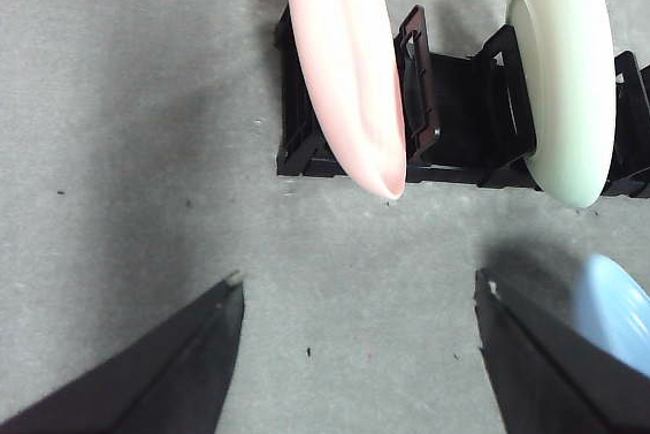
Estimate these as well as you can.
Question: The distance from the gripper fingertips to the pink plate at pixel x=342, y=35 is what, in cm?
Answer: My estimate: 14.9 centimetres.

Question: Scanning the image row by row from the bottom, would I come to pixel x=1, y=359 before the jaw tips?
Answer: Yes.

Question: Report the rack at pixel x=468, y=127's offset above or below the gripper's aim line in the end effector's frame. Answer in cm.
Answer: The up/down move of the end effector in its own frame that lines it up with the rack at pixel x=468, y=127 is 5.6 centimetres down.

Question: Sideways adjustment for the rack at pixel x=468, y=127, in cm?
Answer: Probably 9.0 centimetres right.

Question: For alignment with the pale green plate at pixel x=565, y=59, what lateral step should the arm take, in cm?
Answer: For the pale green plate at pixel x=565, y=59: 11.7 centimetres right.

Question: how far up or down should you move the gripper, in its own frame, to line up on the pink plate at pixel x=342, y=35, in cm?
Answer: For the arm to point straight at the pink plate at pixel x=342, y=35, its up/down shift in the gripper's own frame is 4.1 centimetres up.

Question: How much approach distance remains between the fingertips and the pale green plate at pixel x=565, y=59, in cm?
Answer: Close to 19.9 centimetres.

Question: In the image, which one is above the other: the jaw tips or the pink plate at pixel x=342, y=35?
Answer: In the image, the pink plate at pixel x=342, y=35 is above the jaw tips.

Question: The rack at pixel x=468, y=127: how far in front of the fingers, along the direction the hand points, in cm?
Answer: About 31.9 centimetres along the axis.

